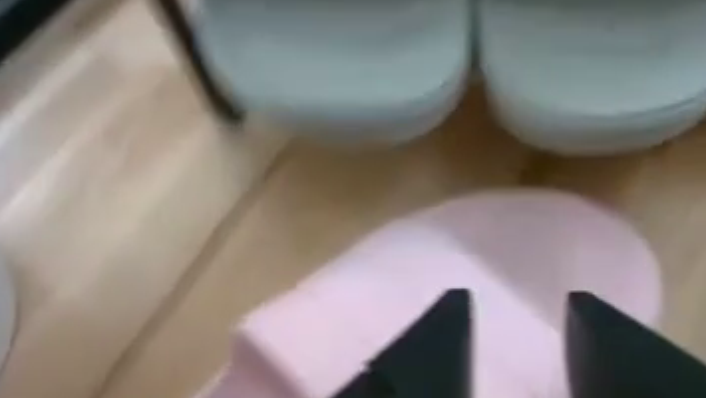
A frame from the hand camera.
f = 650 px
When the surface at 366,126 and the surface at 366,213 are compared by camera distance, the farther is the surface at 366,213.
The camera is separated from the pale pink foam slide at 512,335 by 18.8 cm.
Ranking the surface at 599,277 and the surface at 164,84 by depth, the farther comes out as the surface at 164,84.
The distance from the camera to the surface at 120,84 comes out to 31.3 cm.
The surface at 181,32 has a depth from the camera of 26.4 cm.
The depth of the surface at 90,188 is 29.1 cm.
